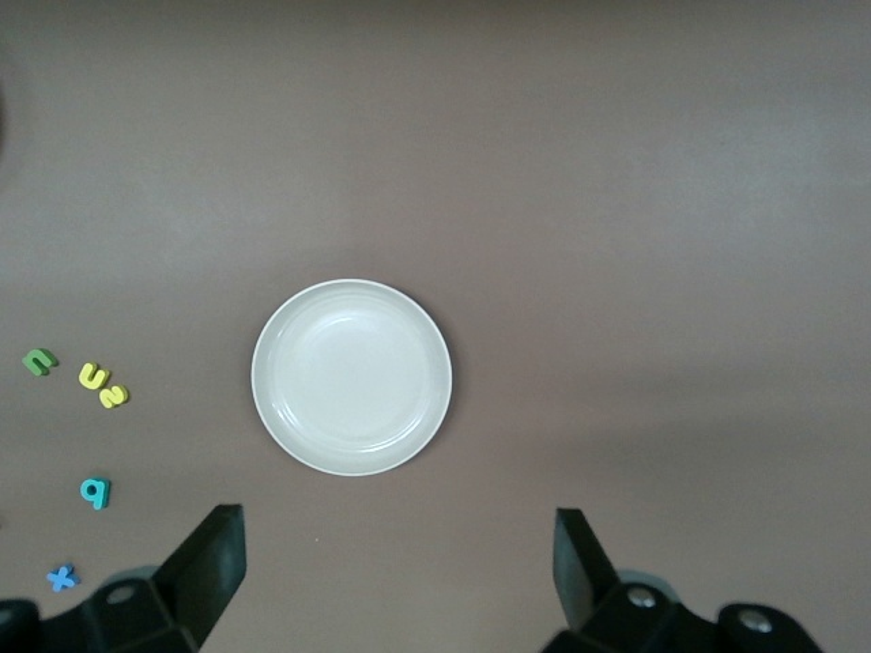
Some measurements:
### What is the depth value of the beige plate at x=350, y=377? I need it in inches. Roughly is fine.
Approx. 21 in.

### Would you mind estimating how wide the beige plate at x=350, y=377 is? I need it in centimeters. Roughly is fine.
Approx. 20 cm.

